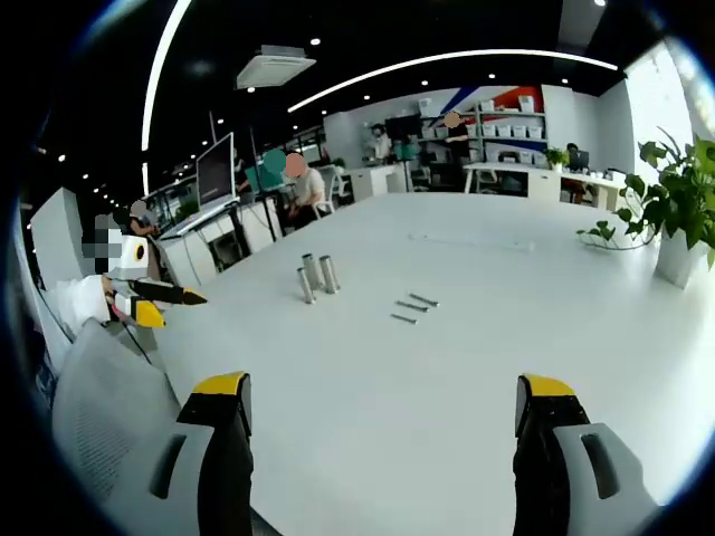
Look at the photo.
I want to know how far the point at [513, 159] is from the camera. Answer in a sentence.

In this image, the depth of the point at [513, 159] is roughly 218.0 centimetres.

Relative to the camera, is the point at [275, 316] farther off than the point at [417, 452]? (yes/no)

yes

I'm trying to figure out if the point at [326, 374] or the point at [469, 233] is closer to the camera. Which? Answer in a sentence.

Comparing how far the point at [326, 374] and the point at [469, 233] are from the camera, the nearer is the point at [326, 374].

